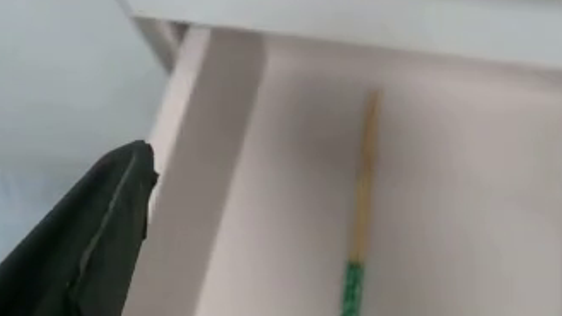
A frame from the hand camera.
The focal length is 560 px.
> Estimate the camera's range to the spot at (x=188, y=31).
Approx. 16.7 inches
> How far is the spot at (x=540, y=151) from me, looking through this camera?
Approx. 20.4 inches
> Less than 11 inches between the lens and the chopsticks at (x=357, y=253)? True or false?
False
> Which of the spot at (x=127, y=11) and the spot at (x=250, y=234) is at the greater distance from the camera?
The spot at (x=250, y=234)
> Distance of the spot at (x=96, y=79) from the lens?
Approx. 18.6 inches
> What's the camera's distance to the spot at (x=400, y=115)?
Approx. 21.7 inches
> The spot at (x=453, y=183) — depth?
Approx. 20.4 inches
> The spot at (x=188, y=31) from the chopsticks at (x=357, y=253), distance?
Approx. 9.5 inches
